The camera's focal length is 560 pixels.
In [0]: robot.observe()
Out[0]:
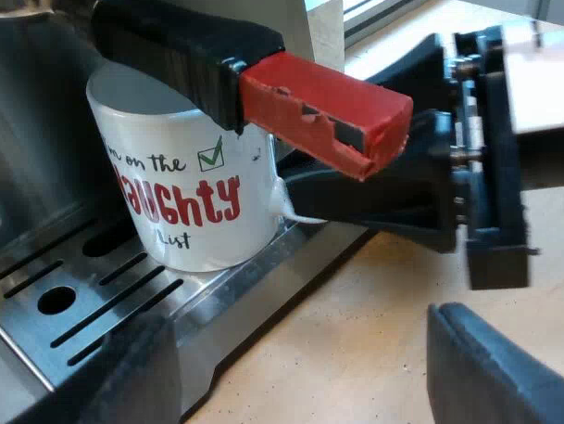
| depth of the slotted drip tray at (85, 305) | 28.6 centimetres |
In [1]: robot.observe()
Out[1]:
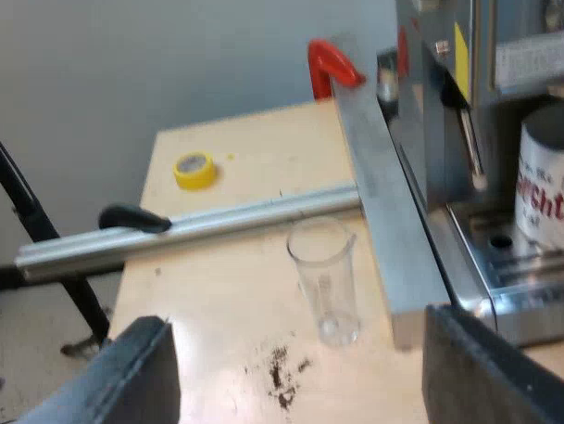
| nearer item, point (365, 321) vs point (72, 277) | Point (365, 321) |
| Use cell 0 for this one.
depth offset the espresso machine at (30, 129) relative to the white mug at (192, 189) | 4.1 centimetres |
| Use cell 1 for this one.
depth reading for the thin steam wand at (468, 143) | 49.5 centimetres |
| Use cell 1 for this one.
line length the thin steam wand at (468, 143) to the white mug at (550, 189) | 8.3 centimetres |
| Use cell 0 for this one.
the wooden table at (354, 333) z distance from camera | 32.5 centimetres |
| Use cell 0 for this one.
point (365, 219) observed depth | 23.3 centimetres |
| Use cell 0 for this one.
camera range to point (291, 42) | 42.3 centimetres |
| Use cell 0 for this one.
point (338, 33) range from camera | 52.1 centimetres |
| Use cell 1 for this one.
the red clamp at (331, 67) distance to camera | 80.8 centimetres |
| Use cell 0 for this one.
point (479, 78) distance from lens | 22.0 centimetres |
